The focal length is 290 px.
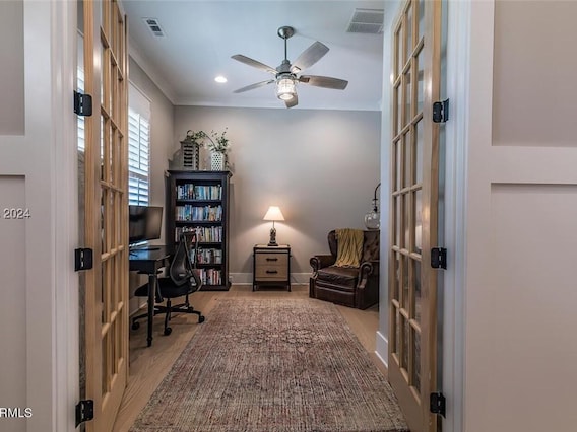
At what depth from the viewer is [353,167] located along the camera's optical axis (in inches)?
190

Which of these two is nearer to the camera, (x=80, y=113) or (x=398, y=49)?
(x=80, y=113)

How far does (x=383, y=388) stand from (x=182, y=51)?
362 cm

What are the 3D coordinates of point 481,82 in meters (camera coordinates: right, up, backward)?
(0.73, 0.51, -1.16)

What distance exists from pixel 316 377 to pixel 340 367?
238mm

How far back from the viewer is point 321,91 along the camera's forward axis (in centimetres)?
427

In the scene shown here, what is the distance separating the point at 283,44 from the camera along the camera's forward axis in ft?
10.1

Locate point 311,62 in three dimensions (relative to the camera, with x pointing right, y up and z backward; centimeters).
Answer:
(20, 138, -265)

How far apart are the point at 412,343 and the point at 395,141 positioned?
117 cm

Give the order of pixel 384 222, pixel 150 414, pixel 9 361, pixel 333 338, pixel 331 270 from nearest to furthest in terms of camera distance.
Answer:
pixel 9 361
pixel 150 414
pixel 384 222
pixel 333 338
pixel 331 270

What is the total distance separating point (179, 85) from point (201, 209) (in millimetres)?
1759

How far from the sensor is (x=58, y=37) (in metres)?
1.04

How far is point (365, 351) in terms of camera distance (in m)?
2.41

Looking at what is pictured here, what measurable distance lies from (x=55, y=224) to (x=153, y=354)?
1626 millimetres

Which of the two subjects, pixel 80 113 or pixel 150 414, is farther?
pixel 150 414

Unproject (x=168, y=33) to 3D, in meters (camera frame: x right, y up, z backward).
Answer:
(-1.19, 1.80, -2.84)

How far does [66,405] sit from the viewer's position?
1.09 m

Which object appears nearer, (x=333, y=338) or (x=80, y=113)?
(x=80, y=113)

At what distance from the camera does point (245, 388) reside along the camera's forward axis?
71.6 inches

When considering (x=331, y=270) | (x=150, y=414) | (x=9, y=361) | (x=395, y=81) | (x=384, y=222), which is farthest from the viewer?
(x=331, y=270)

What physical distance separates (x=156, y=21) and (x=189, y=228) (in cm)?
258

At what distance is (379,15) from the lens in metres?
2.62

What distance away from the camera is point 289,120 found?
187 inches
